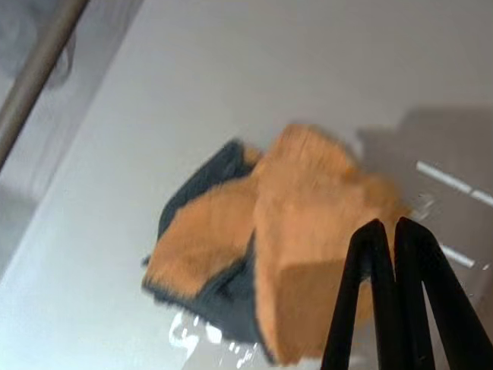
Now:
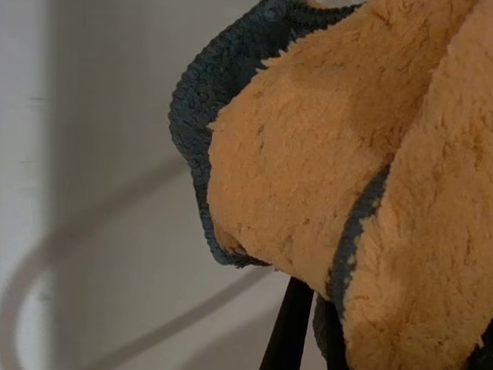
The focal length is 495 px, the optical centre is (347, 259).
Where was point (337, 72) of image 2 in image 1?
moved
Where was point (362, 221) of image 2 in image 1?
moved
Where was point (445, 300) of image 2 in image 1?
moved
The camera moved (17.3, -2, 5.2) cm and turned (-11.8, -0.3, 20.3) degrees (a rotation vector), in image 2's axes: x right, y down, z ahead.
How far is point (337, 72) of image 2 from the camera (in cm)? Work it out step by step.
Match in image 1: it moved, so can't triangulate
Depth ≈ 8.3 cm
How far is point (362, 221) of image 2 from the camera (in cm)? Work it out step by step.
Match in image 1: it moved, so can't triangulate
Depth ≈ 7.8 cm
